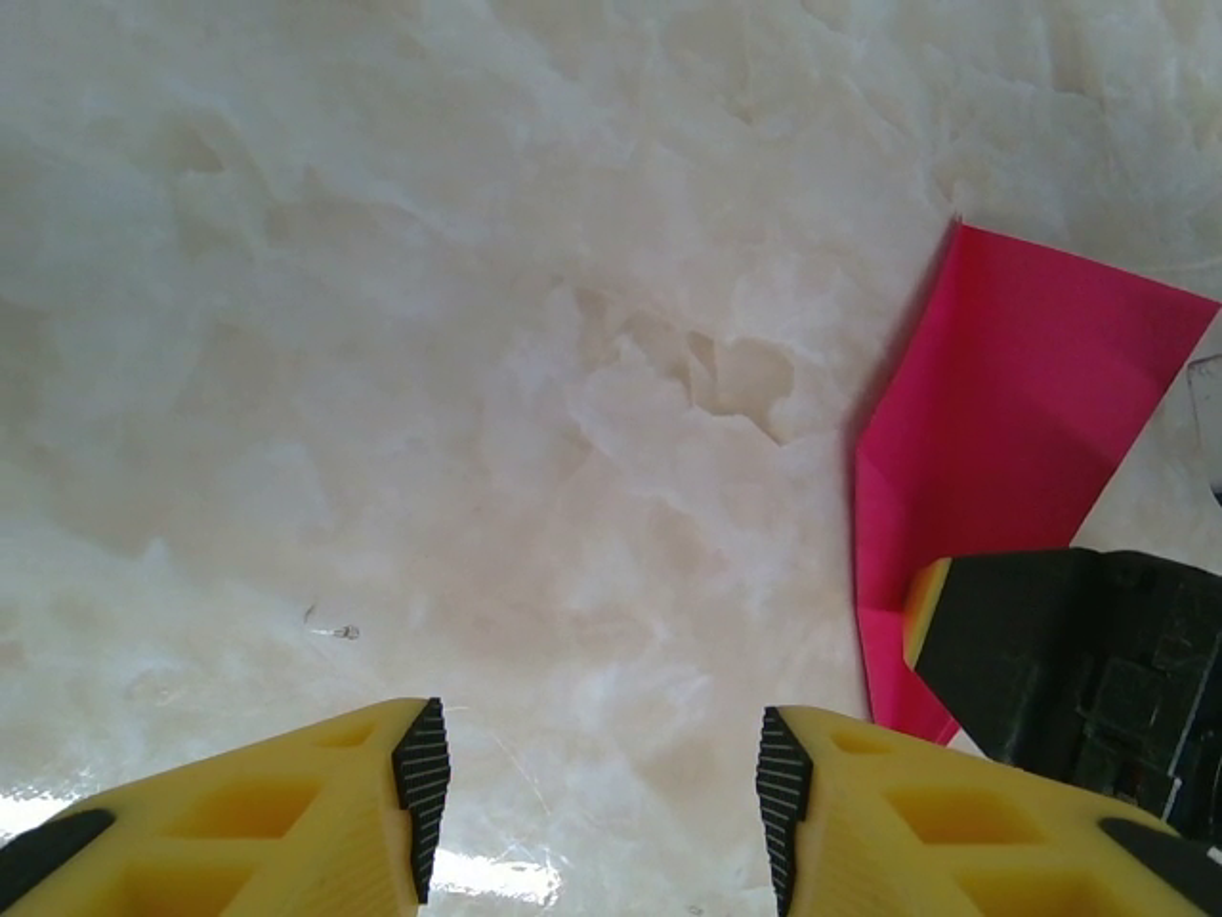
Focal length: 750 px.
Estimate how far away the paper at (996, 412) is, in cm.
23.0
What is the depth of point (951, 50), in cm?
25.4
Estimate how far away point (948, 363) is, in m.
0.251
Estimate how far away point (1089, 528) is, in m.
0.301
